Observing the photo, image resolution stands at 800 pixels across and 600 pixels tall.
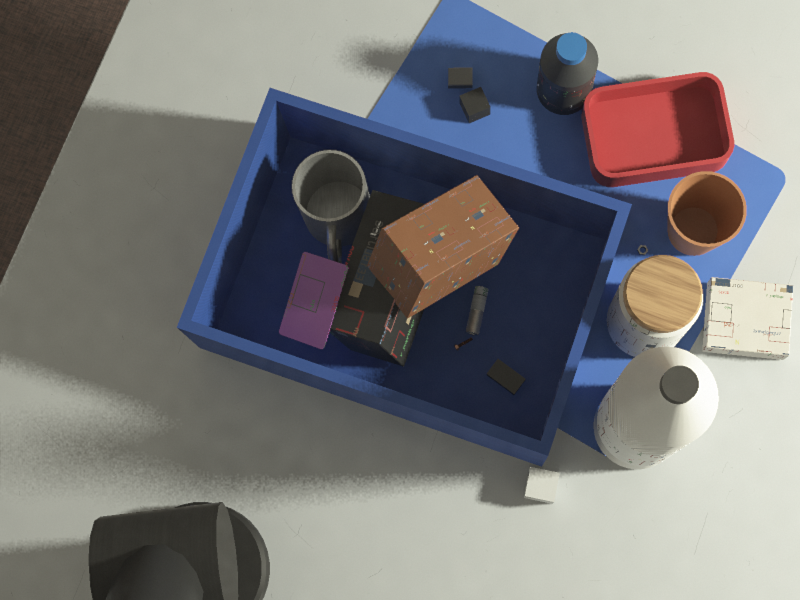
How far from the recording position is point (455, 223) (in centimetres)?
134.1

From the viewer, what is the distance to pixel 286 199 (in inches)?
59.71

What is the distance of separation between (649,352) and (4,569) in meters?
0.706

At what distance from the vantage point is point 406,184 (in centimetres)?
151.3

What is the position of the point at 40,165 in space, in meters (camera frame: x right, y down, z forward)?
(-0.623, -0.233, 2.443)

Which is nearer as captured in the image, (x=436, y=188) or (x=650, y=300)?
(x=650, y=300)

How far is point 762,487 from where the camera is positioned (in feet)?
4.711

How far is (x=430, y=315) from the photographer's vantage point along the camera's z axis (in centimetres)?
148.3

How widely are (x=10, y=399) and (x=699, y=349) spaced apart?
28.61 inches

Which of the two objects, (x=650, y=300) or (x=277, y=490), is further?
(x=277, y=490)

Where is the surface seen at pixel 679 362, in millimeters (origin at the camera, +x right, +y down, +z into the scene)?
(237, 53, 1194)

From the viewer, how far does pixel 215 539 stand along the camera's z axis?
1.216 m

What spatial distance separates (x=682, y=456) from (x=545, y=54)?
435 millimetres

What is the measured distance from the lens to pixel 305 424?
1472 mm

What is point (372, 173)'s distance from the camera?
1518 mm

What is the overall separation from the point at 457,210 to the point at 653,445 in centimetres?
29.6
